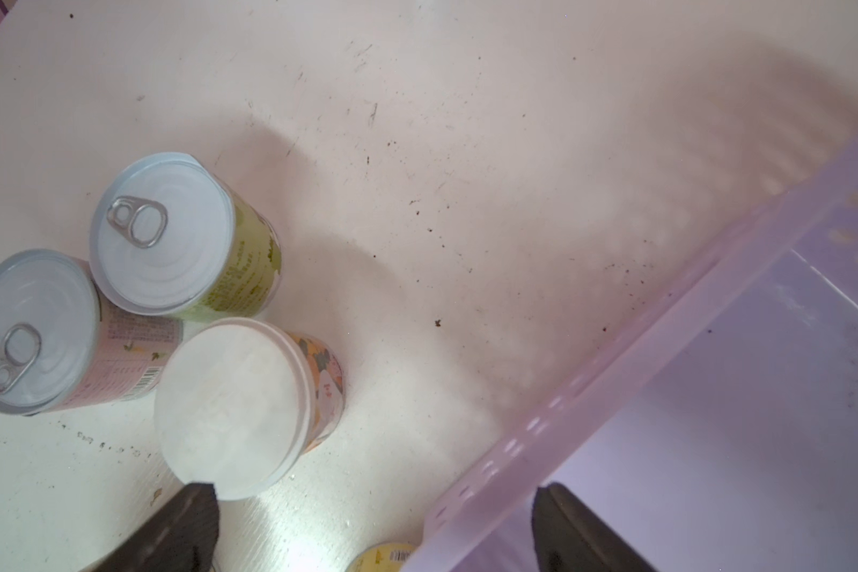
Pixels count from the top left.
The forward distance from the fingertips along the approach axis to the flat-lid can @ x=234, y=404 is 5 cm.
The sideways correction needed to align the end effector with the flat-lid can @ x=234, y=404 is 6 cm left.
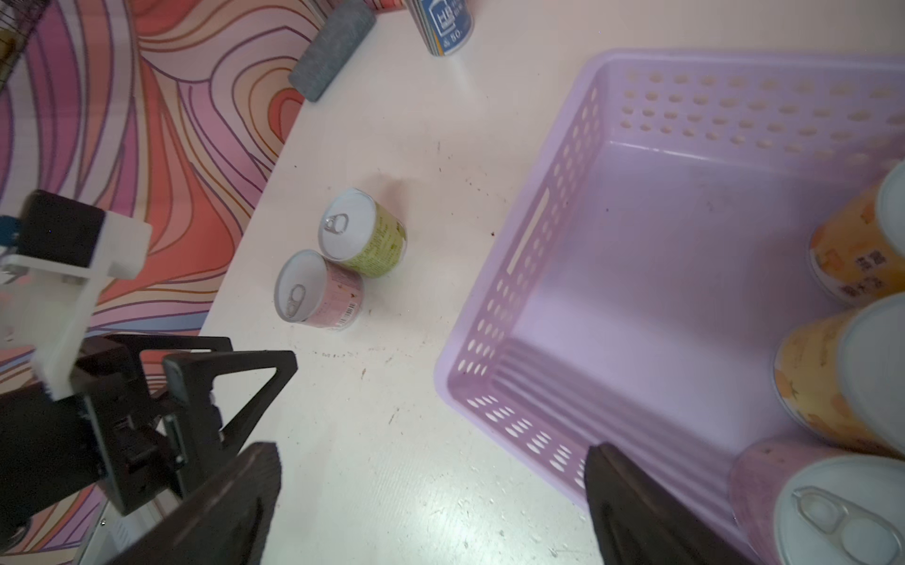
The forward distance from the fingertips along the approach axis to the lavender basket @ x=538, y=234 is 18 cm.
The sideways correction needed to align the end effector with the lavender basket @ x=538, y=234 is 8 cm right.
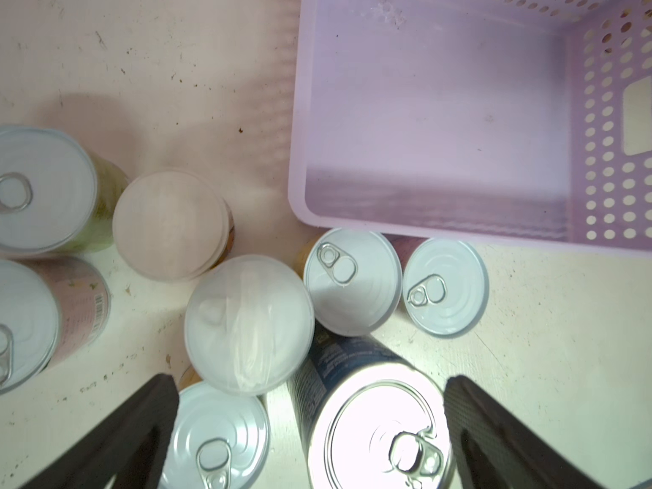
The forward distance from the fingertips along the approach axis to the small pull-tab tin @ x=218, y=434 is 5 cm.
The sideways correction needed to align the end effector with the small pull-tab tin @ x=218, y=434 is 6 cm left.
